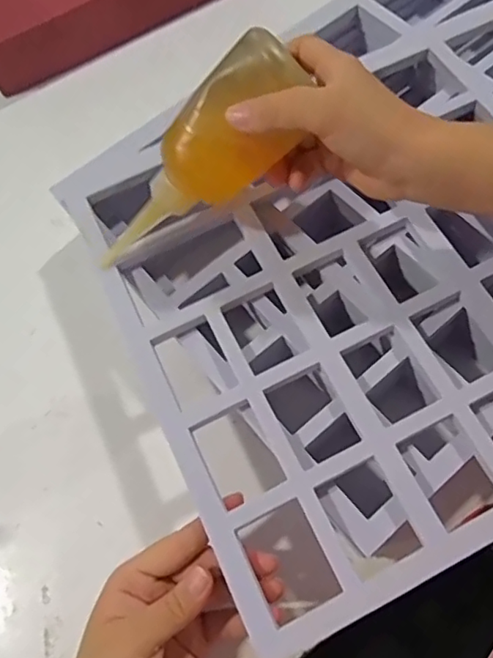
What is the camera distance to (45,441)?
1.386ft

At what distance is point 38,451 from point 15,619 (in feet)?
0.358

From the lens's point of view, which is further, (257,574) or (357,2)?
(357,2)

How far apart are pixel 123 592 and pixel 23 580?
9.9cm

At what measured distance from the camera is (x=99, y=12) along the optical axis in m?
0.554

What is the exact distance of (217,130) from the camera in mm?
329

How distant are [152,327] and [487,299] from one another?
218mm

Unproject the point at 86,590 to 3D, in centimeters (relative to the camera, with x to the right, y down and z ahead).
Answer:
(-10.4, 17.0, 37.5)

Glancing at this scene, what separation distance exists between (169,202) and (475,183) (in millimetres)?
185

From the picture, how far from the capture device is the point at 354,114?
0.971ft

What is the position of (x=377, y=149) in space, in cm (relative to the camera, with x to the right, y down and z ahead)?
(7.1, -9.7, 30.1)

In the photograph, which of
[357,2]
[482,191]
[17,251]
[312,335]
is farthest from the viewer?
[17,251]

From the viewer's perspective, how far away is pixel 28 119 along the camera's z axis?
56.9 cm

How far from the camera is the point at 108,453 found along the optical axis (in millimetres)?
414

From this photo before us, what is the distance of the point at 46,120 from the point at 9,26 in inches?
3.33

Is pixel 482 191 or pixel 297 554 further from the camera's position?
pixel 297 554

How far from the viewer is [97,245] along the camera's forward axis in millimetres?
405

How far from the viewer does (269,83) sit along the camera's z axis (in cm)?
31.3

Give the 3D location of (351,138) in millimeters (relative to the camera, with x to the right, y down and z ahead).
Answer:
(57, -103, 302)

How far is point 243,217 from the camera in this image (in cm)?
39.9

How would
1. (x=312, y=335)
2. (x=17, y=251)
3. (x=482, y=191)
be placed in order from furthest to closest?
(x=17, y=251)
(x=312, y=335)
(x=482, y=191)

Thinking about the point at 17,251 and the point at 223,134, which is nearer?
the point at 223,134

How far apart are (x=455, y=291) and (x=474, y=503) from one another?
0.140 metres
